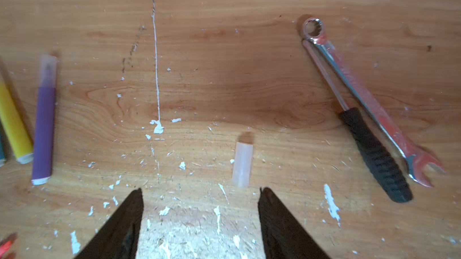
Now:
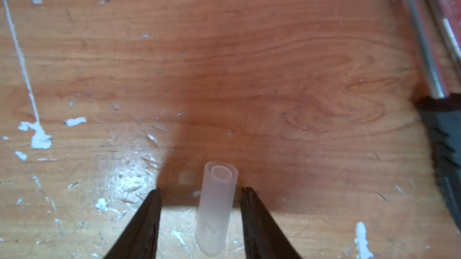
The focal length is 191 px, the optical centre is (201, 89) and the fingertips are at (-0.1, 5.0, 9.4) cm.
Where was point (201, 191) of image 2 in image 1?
[234, 157]
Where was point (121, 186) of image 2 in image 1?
[193, 155]
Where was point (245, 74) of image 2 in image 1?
[254, 99]
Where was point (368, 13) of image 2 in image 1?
[307, 74]
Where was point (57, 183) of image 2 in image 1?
[162, 152]
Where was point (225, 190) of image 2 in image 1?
[247, 155]
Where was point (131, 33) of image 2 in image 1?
[204, 82]
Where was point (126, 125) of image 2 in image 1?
[199, 122]
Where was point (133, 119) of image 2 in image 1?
[203, 120]
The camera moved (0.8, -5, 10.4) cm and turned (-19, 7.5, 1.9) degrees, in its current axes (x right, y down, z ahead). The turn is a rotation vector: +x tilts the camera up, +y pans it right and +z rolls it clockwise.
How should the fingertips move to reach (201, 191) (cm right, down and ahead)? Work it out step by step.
Same point in image 1: (234, 157)
Lens distortion: small
With the camera's turn undone = (234, 157) rotated by (19, -7.5, -1.9) degrees = (208, 90)
Parallax in y = 90 − 191 = -101 px
Pixels from centre = 90 − 89 = 1 px
Depth = (focal length × move down − pixels from centre × move ahead) / parallax = (191 × (-5) − 1 × 10.4) / (-101) = (-955 − 10.4) / (-101) = -965.4 / (-101) = 9.6 cm
Right of the camera ≈ 0.0 cm
Down from the camera ≈ 4.8 cm
Offset = (right, down, depth) − fingertips = (0.0, 4.8, 9.6) − (-0.1, 5.0, 9.4) = (0.1, -0.2, 0.2) cm
Between the fingers? yes
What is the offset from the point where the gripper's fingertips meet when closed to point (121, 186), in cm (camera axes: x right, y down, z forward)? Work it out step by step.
Same point in image 1: (193, 155)
Lens distortion: small
With the camera's turn undone = (193, 155) rotated by (19, -7.5, -1.9) degrees = (170, 90)
Parallax in y = 90 − 186 = -96 px
Pixels from centre = 90 − 89 = 1 px
Depth = (focal length × move down − pixels from centre × move ahead) / parallax = (191 × (-5) − 1 × 10.4) / (-96) = (-955 − 10.4) / (-96) = -965.4 / (-96) = 10.1 cm
Right of the camera ≈ -4.2 cm
Down from the camera ≈ 4.8 cm
Offset = (right, down, depth) − fingertips = (-4.2, 4.8, 10.1) − (-0.1, 5.0, 9.4) = (-4.1, -0.2, 0.7) cm
Between the fingers? maybe
